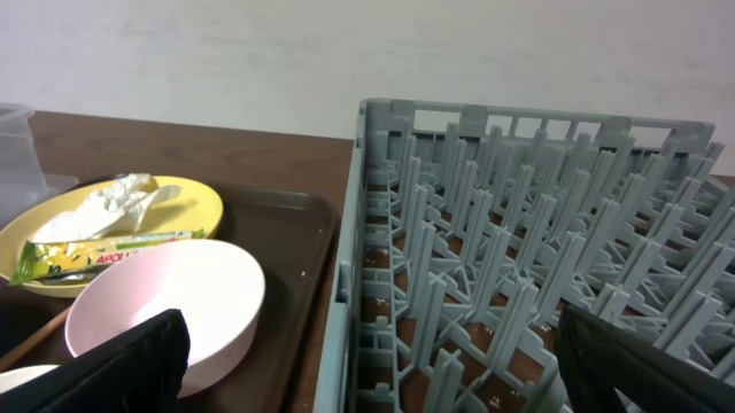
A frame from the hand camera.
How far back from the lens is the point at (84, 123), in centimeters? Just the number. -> 59.5
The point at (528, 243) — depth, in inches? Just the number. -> 12.8
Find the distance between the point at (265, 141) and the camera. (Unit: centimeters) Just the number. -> 57.7
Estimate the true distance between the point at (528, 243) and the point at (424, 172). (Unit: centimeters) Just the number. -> 19.8
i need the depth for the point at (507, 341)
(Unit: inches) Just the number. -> 9.3
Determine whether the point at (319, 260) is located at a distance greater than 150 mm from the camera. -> Yes.
